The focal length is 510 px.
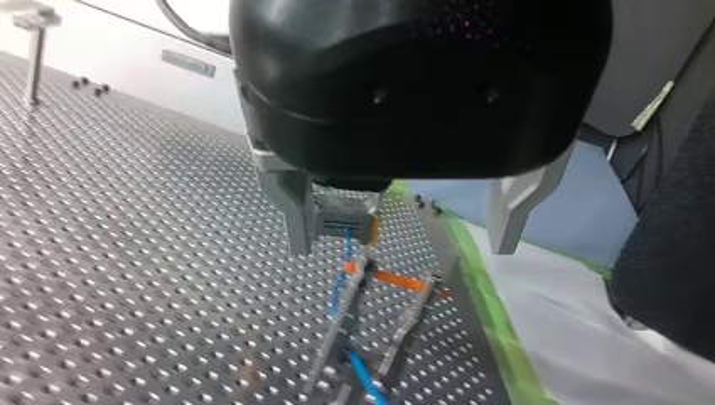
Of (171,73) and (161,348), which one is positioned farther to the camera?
(171,73)

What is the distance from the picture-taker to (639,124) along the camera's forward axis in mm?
1279

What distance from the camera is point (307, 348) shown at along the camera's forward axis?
0.39 metres

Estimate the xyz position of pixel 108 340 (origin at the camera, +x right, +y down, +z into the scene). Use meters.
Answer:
(-0.163, 0.078, 0.330)

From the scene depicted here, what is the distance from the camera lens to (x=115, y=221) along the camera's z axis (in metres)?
0.45

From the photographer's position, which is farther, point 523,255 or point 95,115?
point 523,255

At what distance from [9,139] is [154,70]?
2.505 feet

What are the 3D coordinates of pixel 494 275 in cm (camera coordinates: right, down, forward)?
(17.3, 7.6, 67.4)

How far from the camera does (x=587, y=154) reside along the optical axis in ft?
4.24

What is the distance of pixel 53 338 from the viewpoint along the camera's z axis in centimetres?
31.1

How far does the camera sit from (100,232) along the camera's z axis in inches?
16.85

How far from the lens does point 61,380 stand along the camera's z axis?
288mm

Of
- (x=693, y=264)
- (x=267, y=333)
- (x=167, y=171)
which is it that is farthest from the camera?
(x=693, y=264)

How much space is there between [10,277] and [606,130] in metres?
1.31

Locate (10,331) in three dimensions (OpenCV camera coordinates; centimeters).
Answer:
(-20.9, 6.7, 30.4)

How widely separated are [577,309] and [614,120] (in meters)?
0.78

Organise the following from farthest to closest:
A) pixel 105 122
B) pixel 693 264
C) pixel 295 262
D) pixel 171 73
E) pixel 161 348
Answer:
pixel 171 73, pixel 693 264, pixel 105 122, pixel 295 262, pixel 161 348

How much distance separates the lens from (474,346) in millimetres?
486

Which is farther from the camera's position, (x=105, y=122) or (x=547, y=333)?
(x=105, y=122)

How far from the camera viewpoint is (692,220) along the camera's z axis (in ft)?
2.42

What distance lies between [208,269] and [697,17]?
1.28 meters

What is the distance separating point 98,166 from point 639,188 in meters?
1.12

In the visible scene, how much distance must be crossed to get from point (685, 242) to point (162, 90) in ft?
3.66
